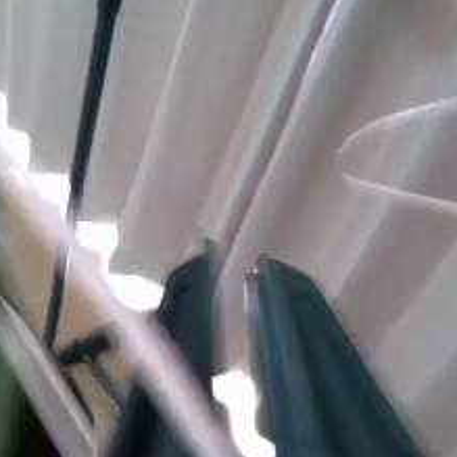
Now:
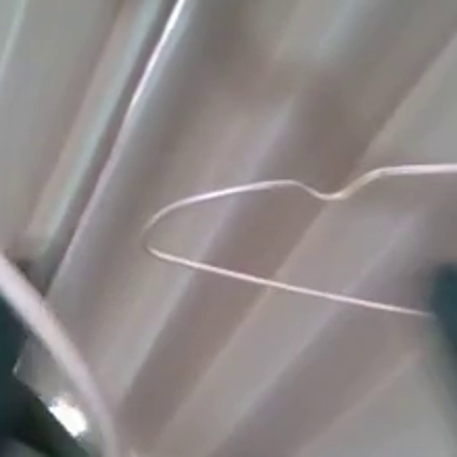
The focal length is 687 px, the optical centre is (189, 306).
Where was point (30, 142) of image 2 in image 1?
[211, 108]
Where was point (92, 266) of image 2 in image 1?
[272, 227]
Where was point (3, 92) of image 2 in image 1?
[186, 61]
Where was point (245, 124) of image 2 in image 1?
[432, 67]
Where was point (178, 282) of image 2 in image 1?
[359, 239]
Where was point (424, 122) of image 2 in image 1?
out of view
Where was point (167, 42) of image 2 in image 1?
out of view
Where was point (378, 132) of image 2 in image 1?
out of view
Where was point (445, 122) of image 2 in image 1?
out of view
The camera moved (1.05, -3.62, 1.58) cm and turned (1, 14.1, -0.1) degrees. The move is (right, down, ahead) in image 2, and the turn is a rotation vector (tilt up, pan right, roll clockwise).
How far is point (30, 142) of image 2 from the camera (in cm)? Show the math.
Match in image 1: (211, 108)
Lens distortion: small
Corrected for the turn = (211, 108) rotated by (-1, -14.1, 0.1) degrees = (40, 117)
Parallax in y = 117 - 142 = -25 px
Pixels from centre = 117 - 306 = -189 px
Depth = (focal length * move down - pixels from centre * move ahead) / parallax = (687 * (-3.62) - (-189) * 1.58) / (-25) = (-2486.94 - (-298.62)) / (-25) = -2188.32 / (-25) = 87.5 cm
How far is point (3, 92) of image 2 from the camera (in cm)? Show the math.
Match in image 1: (186, 61)
Lens distortion: small
Corrected for the turn = (186, 61) rotated by (-1, -14.1, 0.1) degrees = (14, 67)
Parallax in y = 67 - 92 = -25 px
Pixels from centre = 67 - 306 = -239 px
Depth = (focal length * move down - pixels from centre * move ahead) / parallax = (687 * (-3.62) - (-239) * 1.58) / (-25) = (-2486.94 - (-377.62)) / (-25) = -2109.32 / (-25) = 84.4 cm
